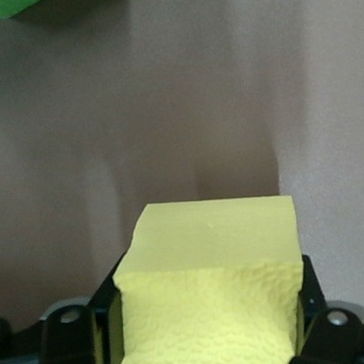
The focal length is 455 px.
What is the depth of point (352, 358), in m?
0.090
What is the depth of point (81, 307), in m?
0.108
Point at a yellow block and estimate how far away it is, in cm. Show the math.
Position in the image: (212, 287)
Edge pixels: (121, 297), (298, 297)
Size in pixels = 298 - 121 = 177 px
Physical size ≈ 4.9 cm
Distance = focal length * physical size / size in pixels = 455 * 4.9 / 177 = 12.6 cm
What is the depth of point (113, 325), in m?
0.116
